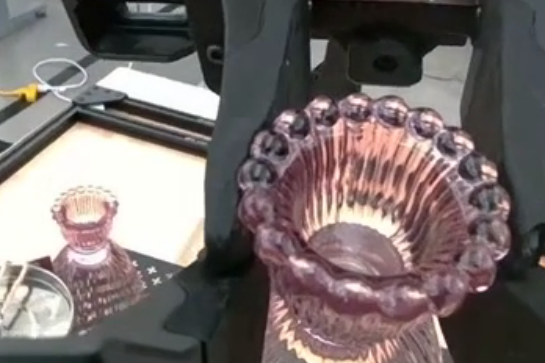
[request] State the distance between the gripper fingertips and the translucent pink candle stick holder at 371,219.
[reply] 0.015 m
